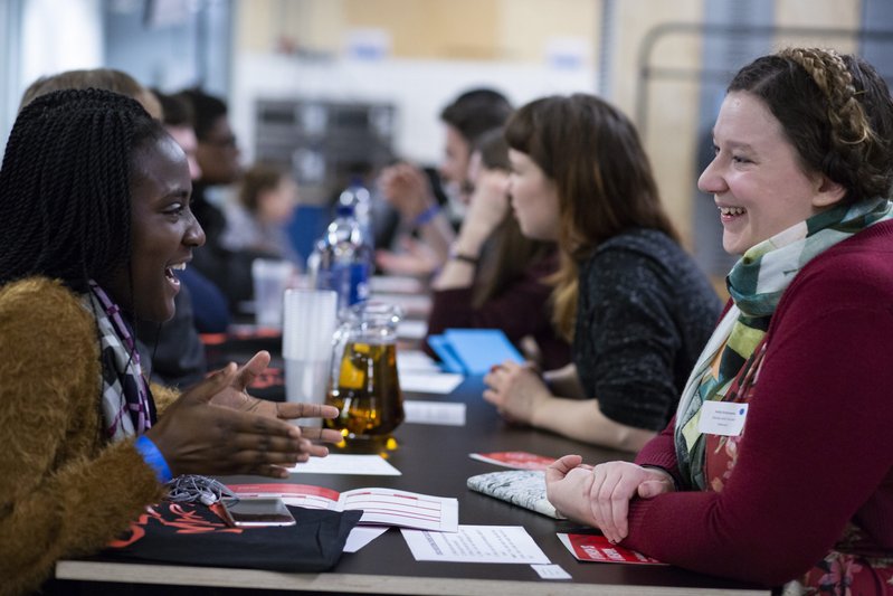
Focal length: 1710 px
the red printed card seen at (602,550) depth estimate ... 6.4 feet.
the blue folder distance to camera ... 11.1 feet.
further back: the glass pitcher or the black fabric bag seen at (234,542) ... The glass pitcher.
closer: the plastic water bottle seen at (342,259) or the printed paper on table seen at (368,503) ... The printed paper on table.
